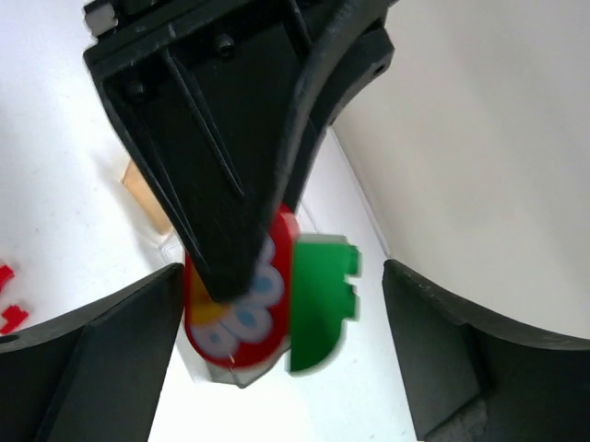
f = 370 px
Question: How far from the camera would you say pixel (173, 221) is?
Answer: 11.8 centimetres.

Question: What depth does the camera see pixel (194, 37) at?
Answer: 10.3 centimetres.

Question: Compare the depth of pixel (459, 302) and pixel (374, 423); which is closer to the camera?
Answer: Pixel (459, 302).

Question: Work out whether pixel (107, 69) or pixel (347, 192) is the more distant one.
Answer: Pixel (347, 192).

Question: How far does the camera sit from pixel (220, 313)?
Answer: 12.7 centimetres.

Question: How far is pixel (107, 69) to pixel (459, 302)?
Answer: 11.8 centimetres.

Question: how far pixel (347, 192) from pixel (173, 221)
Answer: 48.3 centimetres.

